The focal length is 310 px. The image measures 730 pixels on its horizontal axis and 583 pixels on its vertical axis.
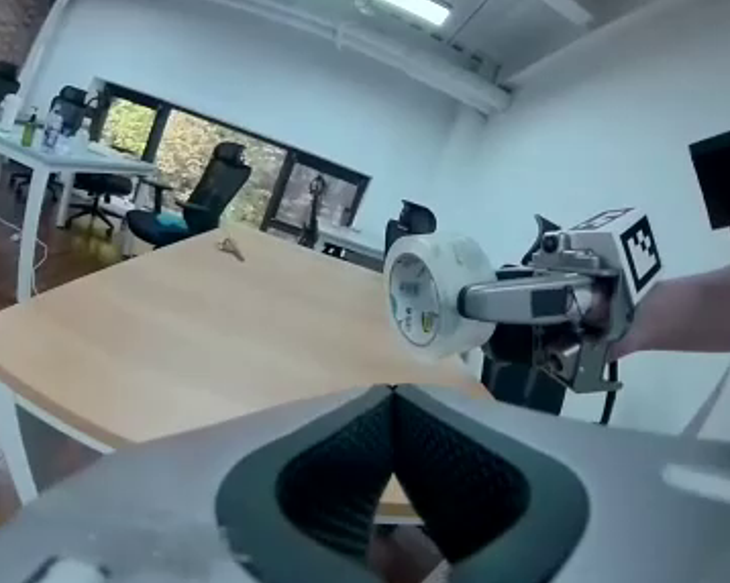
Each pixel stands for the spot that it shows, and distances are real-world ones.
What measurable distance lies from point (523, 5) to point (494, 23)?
14.78 inches

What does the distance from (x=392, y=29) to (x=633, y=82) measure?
7.278ft

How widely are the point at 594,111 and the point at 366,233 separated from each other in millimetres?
2168

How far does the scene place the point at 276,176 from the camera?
2999 mm

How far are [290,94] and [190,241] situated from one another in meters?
2.511

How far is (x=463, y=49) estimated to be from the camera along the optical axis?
2358 millimetres

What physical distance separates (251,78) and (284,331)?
302.0cm

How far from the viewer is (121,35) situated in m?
2.078

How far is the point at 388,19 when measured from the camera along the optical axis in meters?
2.193

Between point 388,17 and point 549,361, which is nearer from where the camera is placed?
point 549,361

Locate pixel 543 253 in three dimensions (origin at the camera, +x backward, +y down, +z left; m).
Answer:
(-0.265, -0.030, -0.169)

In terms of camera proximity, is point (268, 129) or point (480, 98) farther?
point (268, 129)

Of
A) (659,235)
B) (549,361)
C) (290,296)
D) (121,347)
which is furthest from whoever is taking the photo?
(659,235)

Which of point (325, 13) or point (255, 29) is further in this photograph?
point (255, 29)

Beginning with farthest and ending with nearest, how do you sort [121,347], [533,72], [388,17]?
[388,17], [533,72], [121,347]

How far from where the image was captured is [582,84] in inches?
52.89

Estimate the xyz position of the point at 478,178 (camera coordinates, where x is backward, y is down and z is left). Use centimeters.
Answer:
(-244.7, -96.3, -99.4)

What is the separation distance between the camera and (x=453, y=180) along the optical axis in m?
2.755

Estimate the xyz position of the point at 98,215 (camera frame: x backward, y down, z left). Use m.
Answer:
(-2.178, -0.548, 2.340)

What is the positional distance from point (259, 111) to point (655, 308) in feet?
10.682

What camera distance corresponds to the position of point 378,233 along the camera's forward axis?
124.30 inches

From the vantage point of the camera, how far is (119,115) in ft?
8.306

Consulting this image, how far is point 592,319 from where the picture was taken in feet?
0.711
